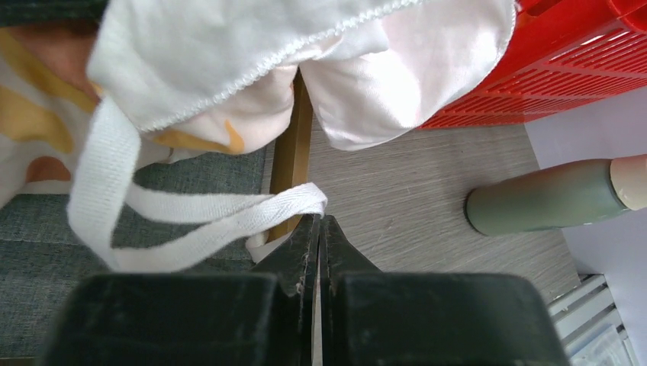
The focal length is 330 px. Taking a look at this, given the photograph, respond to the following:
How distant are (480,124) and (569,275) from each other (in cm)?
25.0

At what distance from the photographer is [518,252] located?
41.8cm

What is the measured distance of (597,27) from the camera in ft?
0.582

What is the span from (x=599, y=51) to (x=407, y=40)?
0.588ft

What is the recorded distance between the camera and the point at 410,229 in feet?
1.148

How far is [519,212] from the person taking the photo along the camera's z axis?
0.340m

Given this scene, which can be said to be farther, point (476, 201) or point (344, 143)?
point (476, 201)

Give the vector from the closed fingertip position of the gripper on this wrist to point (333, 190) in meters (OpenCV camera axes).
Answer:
(0.011, -0.011, 0.171)

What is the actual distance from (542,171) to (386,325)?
14.76 inches

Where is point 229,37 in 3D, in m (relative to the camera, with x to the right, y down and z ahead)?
(-0.020, -0.031, 0.070)

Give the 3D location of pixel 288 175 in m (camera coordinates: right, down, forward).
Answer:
(-0.022, -0.005, 0.201)

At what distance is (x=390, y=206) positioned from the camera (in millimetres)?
346

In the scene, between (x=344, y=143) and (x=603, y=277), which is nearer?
(x=344, y=143)

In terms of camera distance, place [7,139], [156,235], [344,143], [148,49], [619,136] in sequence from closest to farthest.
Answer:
[148,49] < [7,139] < [344,143] < [156,235] < [619,136]

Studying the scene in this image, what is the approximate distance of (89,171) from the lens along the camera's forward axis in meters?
0.082

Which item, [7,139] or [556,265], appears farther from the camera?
[556,265]

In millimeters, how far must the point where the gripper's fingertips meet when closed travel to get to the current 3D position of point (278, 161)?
82

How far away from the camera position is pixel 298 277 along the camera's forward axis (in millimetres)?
76

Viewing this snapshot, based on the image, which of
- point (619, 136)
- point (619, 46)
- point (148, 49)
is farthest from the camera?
point (619, 136)

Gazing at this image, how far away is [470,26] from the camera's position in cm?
11.7

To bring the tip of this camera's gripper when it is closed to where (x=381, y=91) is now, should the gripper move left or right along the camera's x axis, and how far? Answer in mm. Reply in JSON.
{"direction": "right", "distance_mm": 24}

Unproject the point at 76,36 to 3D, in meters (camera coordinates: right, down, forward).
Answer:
(-0.063, -0.037, 0.082)

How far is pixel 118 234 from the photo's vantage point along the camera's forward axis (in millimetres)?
174

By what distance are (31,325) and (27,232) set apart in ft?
0.144

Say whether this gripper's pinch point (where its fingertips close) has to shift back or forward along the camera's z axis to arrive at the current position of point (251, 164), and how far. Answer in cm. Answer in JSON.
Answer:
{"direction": "forward", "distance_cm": 6.7}

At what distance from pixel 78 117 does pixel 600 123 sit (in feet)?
1.861

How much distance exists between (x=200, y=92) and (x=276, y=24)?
0.024 m
